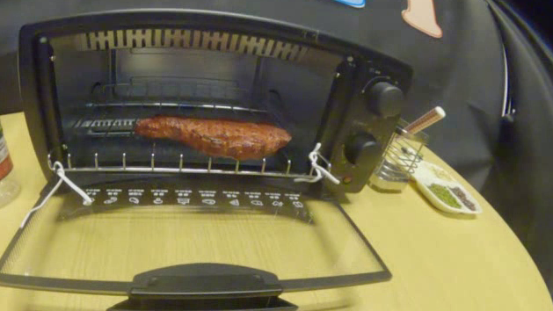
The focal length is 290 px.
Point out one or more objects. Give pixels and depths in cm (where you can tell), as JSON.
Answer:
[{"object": "food", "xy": [212, 136], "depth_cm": 21.6}, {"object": "door handle", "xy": [203, 283]}, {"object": "glass door", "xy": [190, 242]}, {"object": "oven", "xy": [207, 97]}]

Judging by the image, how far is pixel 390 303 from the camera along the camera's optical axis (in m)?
0.20

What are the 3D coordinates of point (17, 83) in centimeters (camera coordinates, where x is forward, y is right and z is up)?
(38.0, -48.7, 22.1)

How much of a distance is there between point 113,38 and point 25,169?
23.7 centimetres

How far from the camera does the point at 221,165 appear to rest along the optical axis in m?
0.27

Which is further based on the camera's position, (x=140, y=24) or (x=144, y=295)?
(x=140, y=24)

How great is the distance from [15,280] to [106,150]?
0.640 ft

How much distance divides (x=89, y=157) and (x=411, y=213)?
0.41 meters

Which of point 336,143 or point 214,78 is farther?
point 214,78

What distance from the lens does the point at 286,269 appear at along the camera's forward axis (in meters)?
0.21

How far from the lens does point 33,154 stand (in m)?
0.28

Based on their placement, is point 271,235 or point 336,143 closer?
point 271,235

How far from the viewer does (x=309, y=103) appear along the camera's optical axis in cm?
30.2

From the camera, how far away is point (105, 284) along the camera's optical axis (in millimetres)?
113

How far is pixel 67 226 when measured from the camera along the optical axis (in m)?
0.19

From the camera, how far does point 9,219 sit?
175mm

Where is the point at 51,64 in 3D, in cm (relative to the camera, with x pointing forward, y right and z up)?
(16.9, -16.9, 10.3)

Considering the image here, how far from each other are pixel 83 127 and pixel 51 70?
0.364 ft
